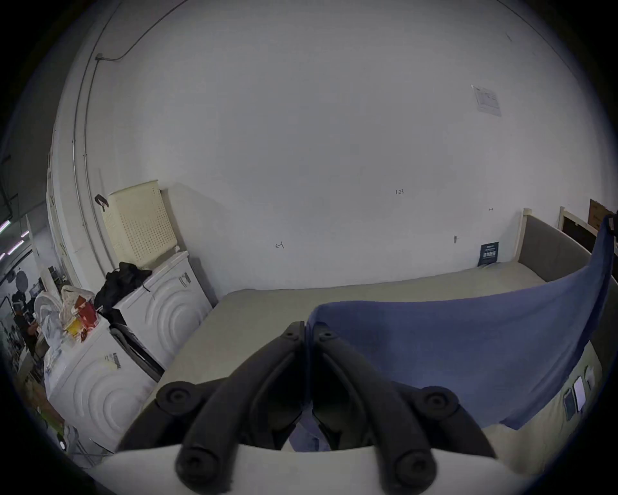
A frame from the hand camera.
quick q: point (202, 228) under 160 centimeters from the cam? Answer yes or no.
yes
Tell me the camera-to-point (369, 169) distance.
75.0 centimeters
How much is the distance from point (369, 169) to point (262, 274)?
82.5 centimeters
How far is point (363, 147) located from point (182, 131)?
103.1 centimeters
